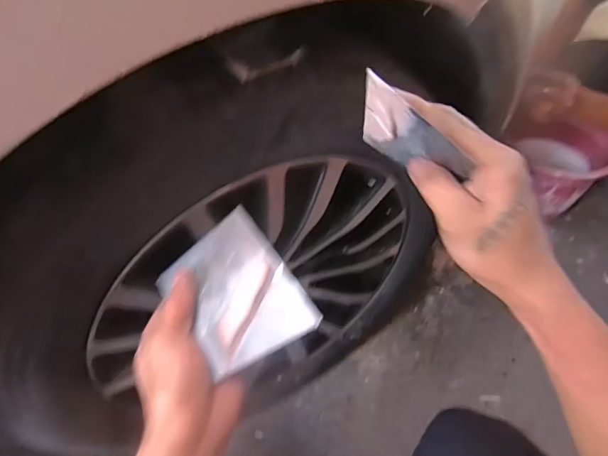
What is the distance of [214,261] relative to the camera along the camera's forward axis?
37.0 centimetres

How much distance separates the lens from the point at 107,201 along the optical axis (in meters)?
0.383

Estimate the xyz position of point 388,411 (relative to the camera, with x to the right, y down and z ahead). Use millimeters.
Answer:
(168, 363, 869)

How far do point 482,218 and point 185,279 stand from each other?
0.226 m

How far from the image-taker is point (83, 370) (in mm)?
499

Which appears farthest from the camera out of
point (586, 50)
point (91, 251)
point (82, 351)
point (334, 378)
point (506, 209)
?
point (586, 50)

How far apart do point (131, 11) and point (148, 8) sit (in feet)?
0.033

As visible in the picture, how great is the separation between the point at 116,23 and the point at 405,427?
0.844 meters

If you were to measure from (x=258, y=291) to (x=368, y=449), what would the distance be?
2.072 ft

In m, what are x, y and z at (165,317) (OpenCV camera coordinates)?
(-0.103, 0.067, 0.329)

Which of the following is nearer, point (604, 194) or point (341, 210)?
point (341, 210)

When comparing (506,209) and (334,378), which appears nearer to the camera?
(506,209)

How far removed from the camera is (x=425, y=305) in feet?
3.090

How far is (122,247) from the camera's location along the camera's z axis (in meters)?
0.422

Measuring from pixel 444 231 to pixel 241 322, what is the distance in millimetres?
165

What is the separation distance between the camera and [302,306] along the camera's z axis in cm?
34.0

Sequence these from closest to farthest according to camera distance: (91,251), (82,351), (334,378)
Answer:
(91,251), (82,351), (334,378)

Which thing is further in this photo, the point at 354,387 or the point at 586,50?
the point at 586,50

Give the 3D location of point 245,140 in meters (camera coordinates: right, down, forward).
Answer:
(-0.054, -0.080, 0.403)

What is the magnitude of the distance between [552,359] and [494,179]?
133 mm

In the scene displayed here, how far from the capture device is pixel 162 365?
0.307m

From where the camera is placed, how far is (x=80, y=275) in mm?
407

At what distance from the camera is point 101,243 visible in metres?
0.404
